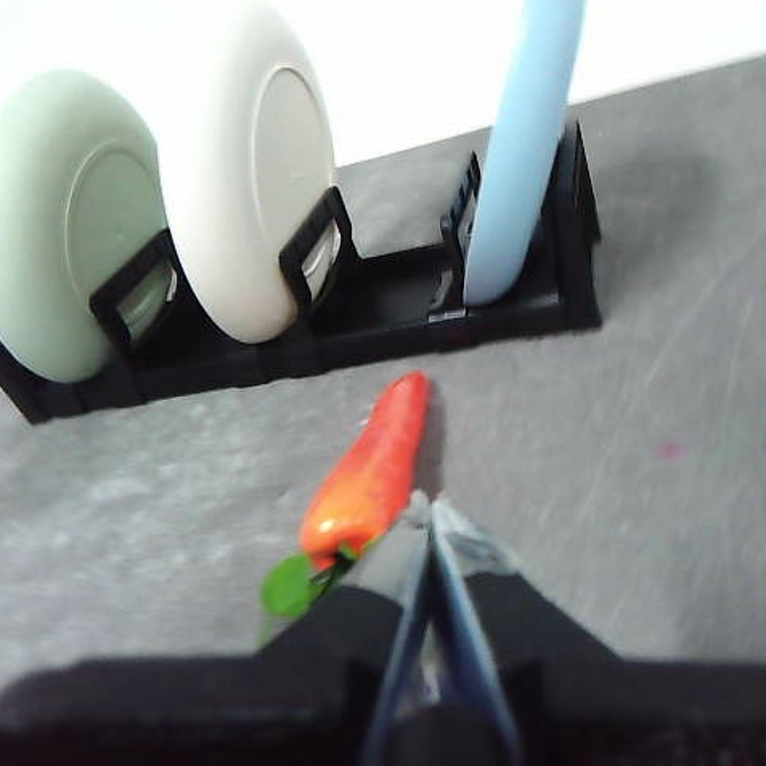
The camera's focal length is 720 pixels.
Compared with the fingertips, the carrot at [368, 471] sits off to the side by 0.026 m left.
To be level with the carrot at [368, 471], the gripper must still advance 0.152 m.
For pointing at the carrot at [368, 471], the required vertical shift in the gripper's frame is down.
